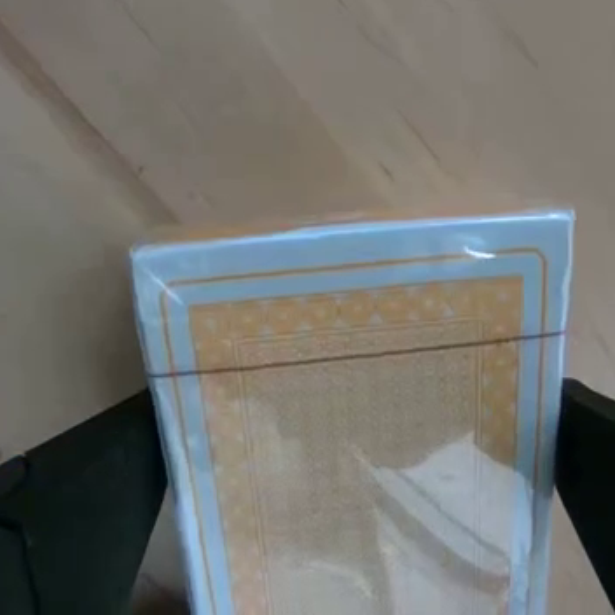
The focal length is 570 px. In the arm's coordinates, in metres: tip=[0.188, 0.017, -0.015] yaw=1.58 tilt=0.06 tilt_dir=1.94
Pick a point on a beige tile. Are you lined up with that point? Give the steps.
Beige tile: at (352, 380)
Where the gripper would land: (357, 404)
Offset right in the image ≈ -0.004 m
Offset up in the image ≈ 0.015 m
Image right, in the arm's axes = (cos(yaw), sin(yaw)) = (cos(1.58), sin(1.58)) = (-0.009, 1.000)
Image up, in the arm's axes = (-sin(yaw), cos(yaw)) = (-1.000, -0.009)
Move = offset right * image right + offset up * image up = -0.004 * (-0.009, 1.000) + 0.015 * (-1.000, -0.009) = (-0.015, -0.004) m
Goal = tip + move = (0.188, 0.017) + (-0.015, -0.004) = (0.173, 0.013) m
Distance to move = sqrt((-0.015)^2 + (-0.004)^2) = 0.016 m
Lined up (within 0.02 m)? 0.016 < 0.02, so yes
